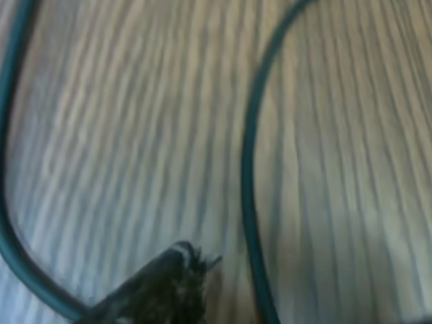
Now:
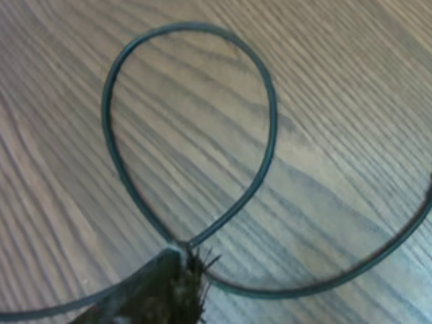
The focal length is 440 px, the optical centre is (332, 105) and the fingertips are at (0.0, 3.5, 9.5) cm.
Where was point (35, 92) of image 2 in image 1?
[333, 0]
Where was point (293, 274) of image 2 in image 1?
out of view
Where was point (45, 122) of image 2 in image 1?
[324, 44]
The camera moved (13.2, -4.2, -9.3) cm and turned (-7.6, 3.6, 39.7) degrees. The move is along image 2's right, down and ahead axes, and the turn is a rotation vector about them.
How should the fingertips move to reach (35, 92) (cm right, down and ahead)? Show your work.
In image 1: (333, 0)
Lens distortion: small
Without the rotation = (333, 0) rotated by (7.6, -3.6, -39.7) degrees = (216, -26)
Shift in x = 216 - 35 = 181 px
Pixels from centre = 216 - 332 = -116 px
Depth = (focal length · move right - pixels from centre · move ahead) / shift = (440 · 13.2 - (-116) · (-9.3)) / 181 = (5808 - 1078.8) / 181 = 4729.2 / 181 = 26.1 cm
Right of the camera ≈ -17.8 cm
Down from the camera ≈ -0.8 cm
From the fingertips = (right, down, depth) - fingertips = (-17.8, -0.8, 26.1) - (0.0, 3.5, 9.5) = (-17.8, -4.3, 16.6) cm
Between the fingers? no
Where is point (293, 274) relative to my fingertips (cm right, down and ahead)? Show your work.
In image 1: out of view, so can't triangulate
Depth ≈ 22.3 cm
Right of the camera = (x - centre x) · depth / focal length = (293 - 332) · 22.3 / 440 = -2.0 cm
Down from the camera = (y - centre y) · depth / focal length = (274 - 105) · 22.3 / 440 = 8.6 cm
From the fingertips = (right, down, depth) - fingertips = (-2.0, 8.6, 22.3) - (0.0, 3.5, 9.5) = (-2.0, 5.1, 12.8) cm
Between the fingers? no
